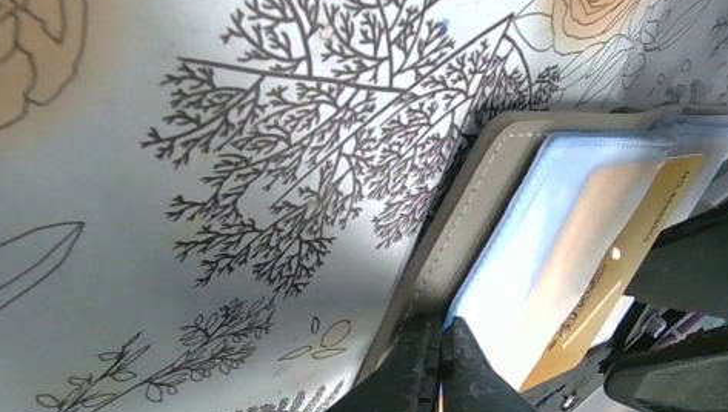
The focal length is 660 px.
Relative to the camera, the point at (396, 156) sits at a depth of 11.0 cm.
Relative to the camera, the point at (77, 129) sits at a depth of 7.2 cm.
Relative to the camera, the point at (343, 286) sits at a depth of 12.3 cm.
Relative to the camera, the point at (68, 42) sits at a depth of 6.6 cm.
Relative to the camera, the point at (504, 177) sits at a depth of 12.8 cm.
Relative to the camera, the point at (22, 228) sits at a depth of 7.4 cm.
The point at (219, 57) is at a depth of 7.7 cm.
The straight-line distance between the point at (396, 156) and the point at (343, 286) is 2.8 cm.
